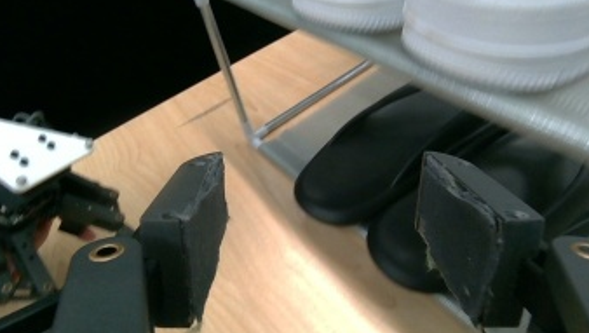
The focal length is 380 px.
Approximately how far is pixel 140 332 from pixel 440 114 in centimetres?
37.7

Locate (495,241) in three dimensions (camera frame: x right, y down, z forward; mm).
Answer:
(38, 14, 71)

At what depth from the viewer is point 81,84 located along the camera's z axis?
3.638 ft

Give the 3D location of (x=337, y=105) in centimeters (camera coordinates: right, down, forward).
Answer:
(5.3, -7.6, 46.9)

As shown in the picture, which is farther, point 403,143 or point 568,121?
point 403,143

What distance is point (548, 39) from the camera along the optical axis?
14.3 cm

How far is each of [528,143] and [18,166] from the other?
413 millimetres

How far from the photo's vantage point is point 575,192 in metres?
0.303

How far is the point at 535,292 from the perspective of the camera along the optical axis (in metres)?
0.069

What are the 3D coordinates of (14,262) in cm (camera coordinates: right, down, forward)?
(-20.1, 6.9, 26.9)

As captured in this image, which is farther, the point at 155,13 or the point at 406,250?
the point at 155,13

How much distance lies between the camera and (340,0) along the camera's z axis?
0.634ft

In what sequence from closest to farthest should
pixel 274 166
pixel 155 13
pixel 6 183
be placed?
pixel 6 183 < pixel 274 166 < pixel 155 13

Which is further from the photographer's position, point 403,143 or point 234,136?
point 234,136

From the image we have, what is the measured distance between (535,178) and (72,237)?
1.503ft

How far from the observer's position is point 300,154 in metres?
0.423

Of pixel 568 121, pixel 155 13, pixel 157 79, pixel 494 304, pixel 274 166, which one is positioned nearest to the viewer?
pixel 494 304

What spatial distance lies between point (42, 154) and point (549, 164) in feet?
1.314

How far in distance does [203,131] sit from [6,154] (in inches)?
10.01

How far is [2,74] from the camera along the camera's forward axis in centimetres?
96.4

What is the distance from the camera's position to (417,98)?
0.406 metres

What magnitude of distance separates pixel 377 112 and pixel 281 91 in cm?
16.2

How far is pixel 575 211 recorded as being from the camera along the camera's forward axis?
299 mm
